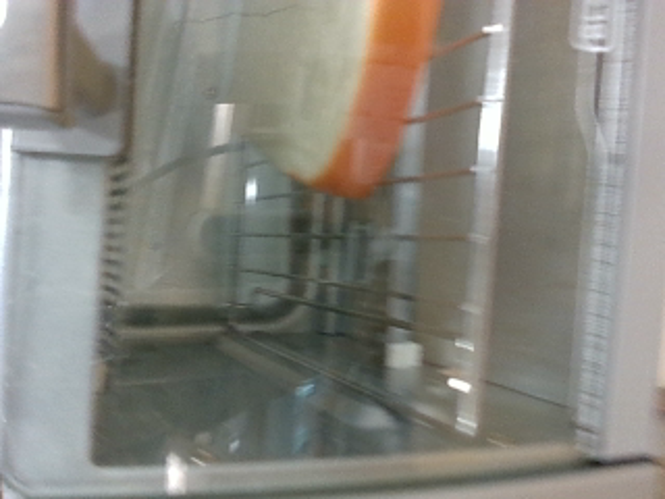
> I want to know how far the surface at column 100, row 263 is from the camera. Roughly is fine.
0.14 meters
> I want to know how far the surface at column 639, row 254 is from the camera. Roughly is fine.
0.19 meters
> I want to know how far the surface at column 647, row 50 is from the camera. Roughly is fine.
0.18 meters
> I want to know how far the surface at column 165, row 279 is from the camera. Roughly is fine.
0.35 meters
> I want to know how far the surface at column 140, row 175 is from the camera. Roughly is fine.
0.35 meters
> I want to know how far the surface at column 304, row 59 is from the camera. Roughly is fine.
0.22 meters
